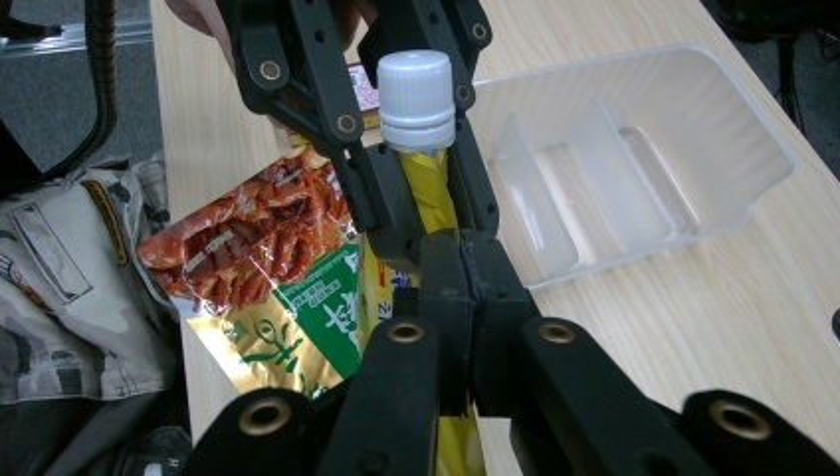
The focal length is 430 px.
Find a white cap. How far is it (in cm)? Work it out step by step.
Location: (413, 72)
Endpoints: (413, 50), (418, 149)
Span in the image = sqrt((418 - 413)**2 + (149 - 50)**2) = 99 px
Actual span ~ 2.7 cm
Depth = focal length * actual span / span in the image = 430 * 2.7 / 99 = 11.7 cm
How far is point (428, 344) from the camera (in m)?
0.070
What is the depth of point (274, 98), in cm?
11.7
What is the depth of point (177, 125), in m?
0.376
